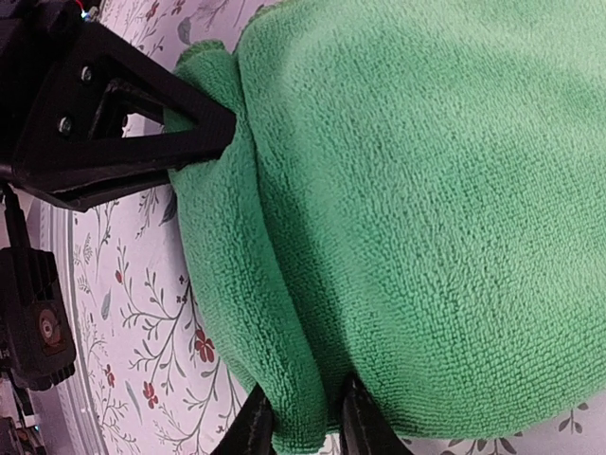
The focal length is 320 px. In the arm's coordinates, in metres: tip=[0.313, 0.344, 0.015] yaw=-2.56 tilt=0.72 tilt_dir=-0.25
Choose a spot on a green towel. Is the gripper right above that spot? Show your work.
Green towel: at (396, 223)
Going straight down, the gripper lands at: (308, 390)
Offset right in the image ≈ 0.030 m
Offset up in the image ≈ 0.051 m
Image right, in the arm's axes = (cos(yaw), sin(yaw)) = (cos(-2.56), sin(-2.56)) = (-0.836, -0.549)
Image up, in the arm's axes = (-sin(yaw), cos(yaw)) = (0.549, -0.836)
Move = offset right · image right + offset up · image up = 0.030 · (-0.836, -0.549) + 0.051 · (0.549, -0.836) = (0.003, -0.059) m
New position = tip + move = (0.313, 0.344) + (0.003, -0.059) = (0.316, 0.285) m
Length of the move = √(0.003² + (-0.059)²) = 0.059 m
Lined up (within 0.02 m)? 0.059 ≥ 0.02, so no
